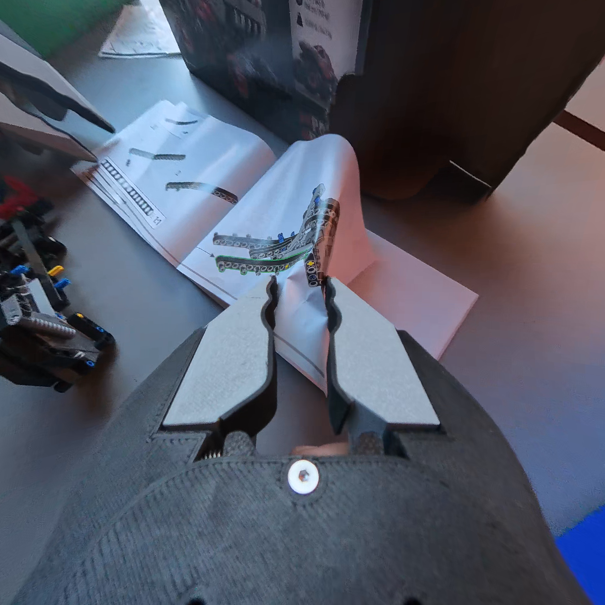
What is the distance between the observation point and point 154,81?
30.3cm

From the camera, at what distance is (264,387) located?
72 mm

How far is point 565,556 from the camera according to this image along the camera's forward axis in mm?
130

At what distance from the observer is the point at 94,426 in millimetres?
182

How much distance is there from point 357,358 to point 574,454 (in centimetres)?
18.2

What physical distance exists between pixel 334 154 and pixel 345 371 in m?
0.14

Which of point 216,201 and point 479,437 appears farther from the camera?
point 216,201

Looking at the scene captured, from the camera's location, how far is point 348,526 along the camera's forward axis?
4.3 cm

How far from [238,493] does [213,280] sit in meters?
0.16

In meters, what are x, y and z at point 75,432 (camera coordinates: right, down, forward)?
(-0.162, 0.093, 0.181)

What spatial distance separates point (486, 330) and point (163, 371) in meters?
0.20

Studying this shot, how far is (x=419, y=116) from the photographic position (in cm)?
19.1

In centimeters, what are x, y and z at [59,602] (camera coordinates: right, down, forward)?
(-3.5, 4.3, 3.6)

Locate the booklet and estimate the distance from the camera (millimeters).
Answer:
(252,208), 198 millimeters

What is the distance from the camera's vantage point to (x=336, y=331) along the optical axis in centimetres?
9.6

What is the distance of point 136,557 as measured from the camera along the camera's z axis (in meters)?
0.04

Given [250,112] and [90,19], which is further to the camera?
[90,19]

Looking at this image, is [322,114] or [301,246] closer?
[301,246]
